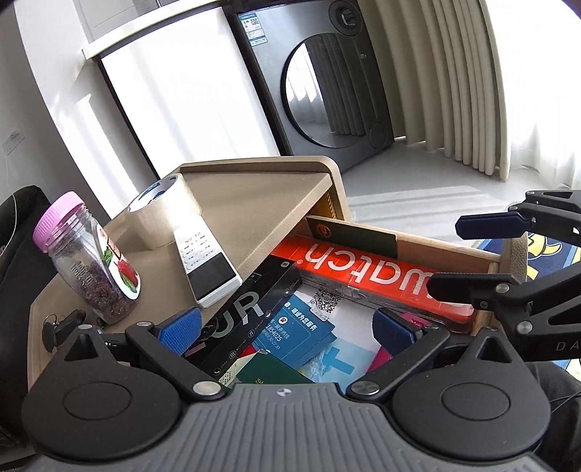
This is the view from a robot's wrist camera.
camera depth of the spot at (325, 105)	38.4 in
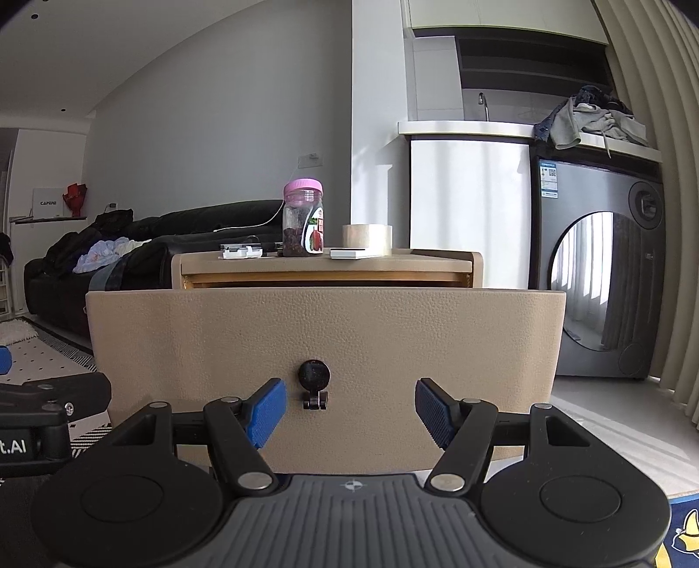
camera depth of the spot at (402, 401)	9.0 in
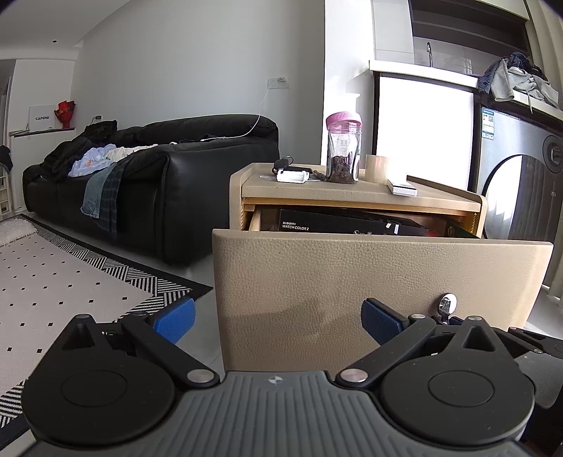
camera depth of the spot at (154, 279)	37.1 in
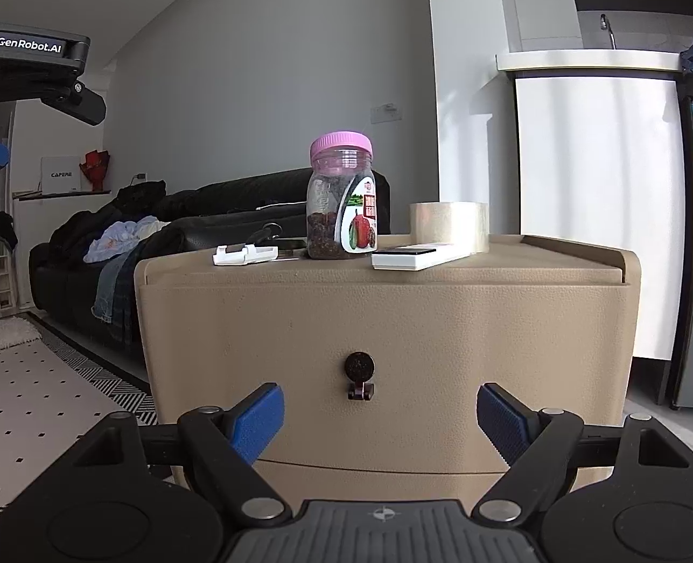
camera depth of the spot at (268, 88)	85.2 in
